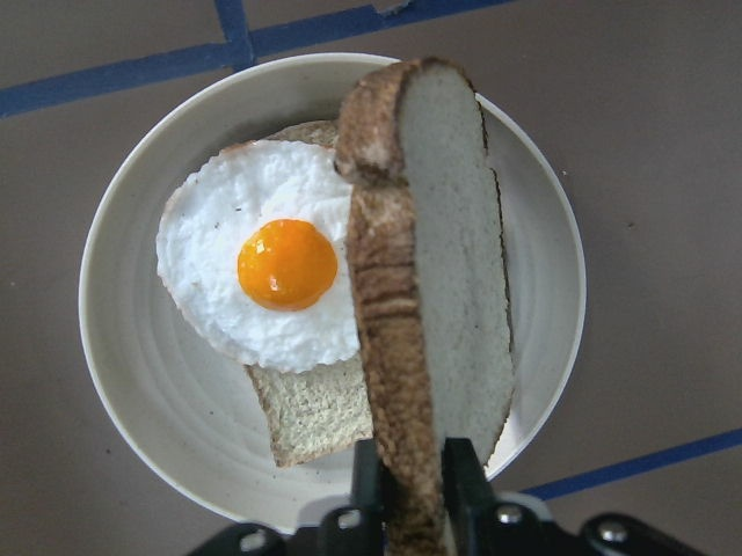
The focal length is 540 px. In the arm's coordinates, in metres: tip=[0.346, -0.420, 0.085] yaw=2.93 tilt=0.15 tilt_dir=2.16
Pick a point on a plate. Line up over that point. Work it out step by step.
Plate: pixel (139, 428)
Spot straight below the gripper: (414, 475)
Gap right in the picture ≈ -0.099 m
Gap up in the picture ≈ -0.010 m (measured in the arm's xy plane; from this camera angle, the point appears above the landing spot)
Picture right, in the arm's axes = (cos(yaw), sin(yaw)) = (cos(2.93), sin(2.93)) = (-0.978, 0.210)
Picture up, in the arm's axes = (-sin(yaw), cos(yaw)) = (-0.210, -0.978)
Move = gap right × picture right + gap up × picture up = -0.099 × (-0.978, 0.210) + (-0.010) × (-0.210, -0.978) = (0.099, -0.011) m
New position = tip + move = (0.346, -0.420) + (0.099, -0.011) = (0.445, -0.431) m
Distance to move = √(0.099² + (-0.011)²) = 0.100 m
Already lined up (within 0.02 m)? 0.100 ≥ 0.02, so no
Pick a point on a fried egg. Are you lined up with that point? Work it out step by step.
Fried egg: pixel (278, 265)
Spot straight below the gripper: (414, 475)
Gap right in the picture ≈ -0.041 m
Gap up in the picture ≈ 0.056 m
Picture right, in the arm's axes = (cos(yaw), sin(yaw)) = (cos(2.93), sin(2.93)) = (-0.978, 0.210)
Picture up, in the arm's axes = (-sin(yaw), cos(yaw)) = (-0.210, -0.978)
Move = gap right × picture right + gap up × picture up = -0.041 × (-0.978, 0.210) + 0.056 × (-0.210, -0.978) = (0.028, -0.063) m
New position = tip + move = (0.346, -0.420) + (0.028, -0.063) = (0.374, -0.483) m
Distance to move = √(0.028² + (-0.063)²) = 0.069 m
Lined up (within 0.02 m)? 0.069 ≥ 0.02, so no
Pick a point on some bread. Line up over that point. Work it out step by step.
Bread: pixel (451, 254)
Spot straight below the gripper: (414, 475)
Gap right in the picture ≈ 0.013 m
Gap up in the picture ≈ 0.065 m
Picture right, in the arm's axes = (cos(yaw), sin(yaw)) = (cos(2.93), sin(2.93)) = (-0.978, 0.210)
Picture up, in the arm's axes = (-sin(yaw), cos(yaw)) = (-0.210, -0.978)
Move = gap right × picture right + gap up × picture up = 0.013 × (-0.978, 0.210) + 0.065 × (-0.210, -0.978) = (-0.026, -0.061) m
New position = tip + move = (0.346, -0.420) + (-0.026, -0.061) = (0.320, -0.481) m
Distance to move = √((-0.026)² + (-0.061)²) = 0.066 m
Already lined up (within 0.02 m)? 0.066 ≥ 0.02, so no
